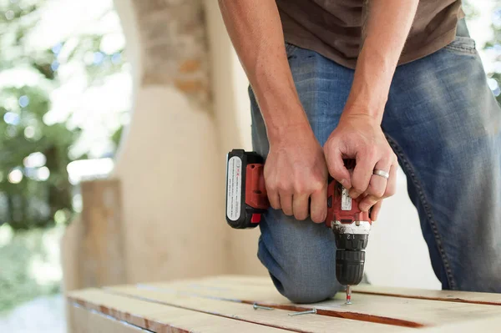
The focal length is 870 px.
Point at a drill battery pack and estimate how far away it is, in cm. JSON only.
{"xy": [245, 189], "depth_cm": 120.9}
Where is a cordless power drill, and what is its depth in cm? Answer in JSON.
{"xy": [336, 219], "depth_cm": 112.0}
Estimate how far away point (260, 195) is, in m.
1.216
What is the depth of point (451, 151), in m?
1.304
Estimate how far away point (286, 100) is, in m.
1.172
